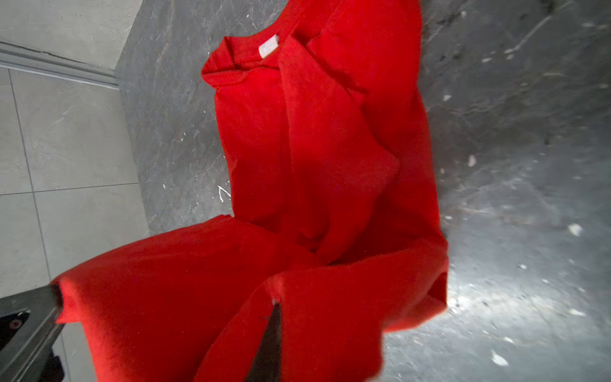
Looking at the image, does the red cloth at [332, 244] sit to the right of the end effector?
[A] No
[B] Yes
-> B
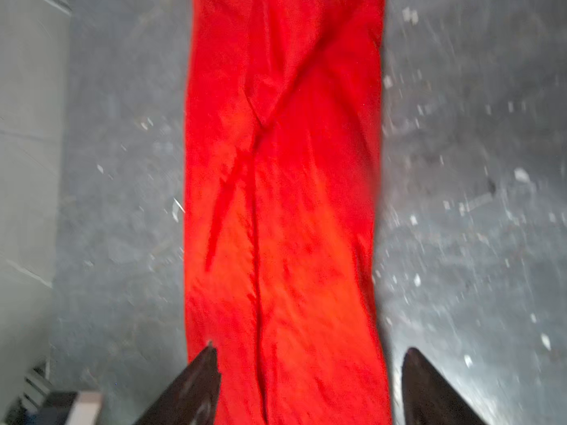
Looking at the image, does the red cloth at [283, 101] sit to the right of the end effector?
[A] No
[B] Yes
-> A
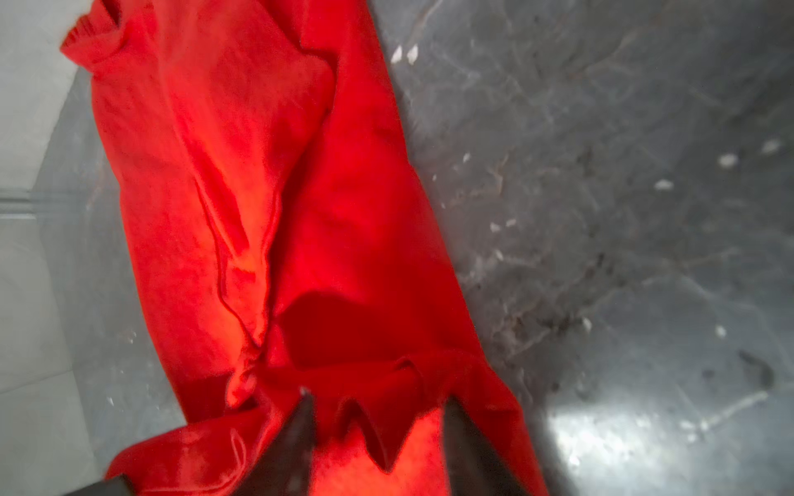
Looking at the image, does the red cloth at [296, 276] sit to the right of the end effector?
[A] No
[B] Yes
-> A
